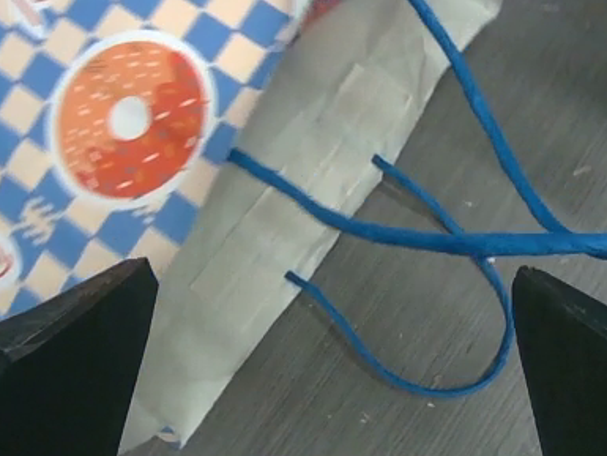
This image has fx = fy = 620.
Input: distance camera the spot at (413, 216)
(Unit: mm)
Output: Close to 325 mm.
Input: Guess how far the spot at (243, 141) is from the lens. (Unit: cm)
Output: Its depth is about 34.7 cm.
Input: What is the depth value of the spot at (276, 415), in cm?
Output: Looks like 31.8 cm.
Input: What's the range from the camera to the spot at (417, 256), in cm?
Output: Depth: 32.1 cm.
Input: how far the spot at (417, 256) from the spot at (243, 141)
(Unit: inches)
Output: Estimated: 4.5 in.
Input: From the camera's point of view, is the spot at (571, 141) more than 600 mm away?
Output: No.
